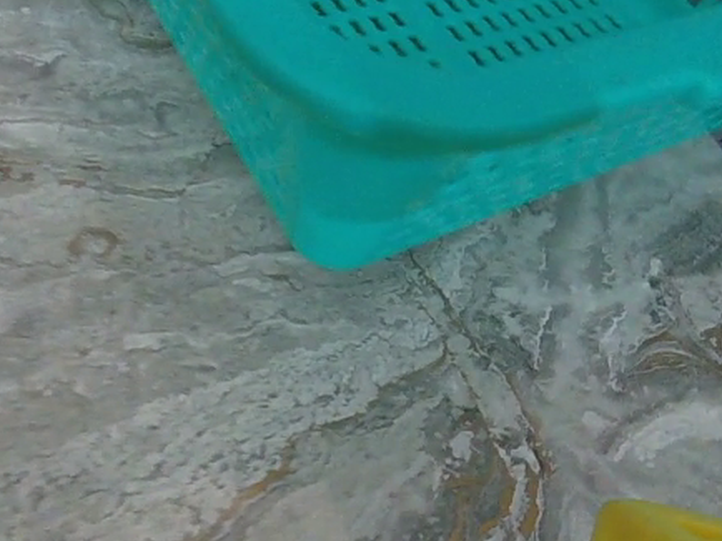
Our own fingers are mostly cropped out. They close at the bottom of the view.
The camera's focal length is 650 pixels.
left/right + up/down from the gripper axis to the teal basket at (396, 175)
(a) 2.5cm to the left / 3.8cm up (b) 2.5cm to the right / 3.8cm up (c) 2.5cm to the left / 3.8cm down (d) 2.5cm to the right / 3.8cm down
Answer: b
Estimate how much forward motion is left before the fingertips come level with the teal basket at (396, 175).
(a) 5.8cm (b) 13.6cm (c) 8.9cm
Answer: a
